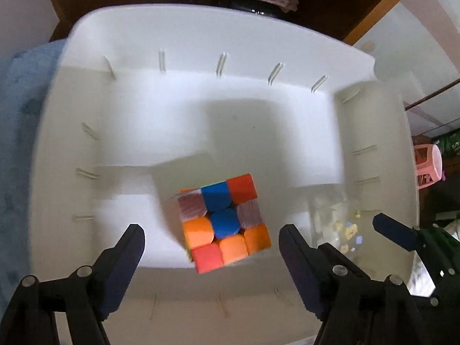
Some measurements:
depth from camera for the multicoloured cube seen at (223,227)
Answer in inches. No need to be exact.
6 inches.

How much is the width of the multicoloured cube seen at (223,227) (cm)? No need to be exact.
6 centimeters.

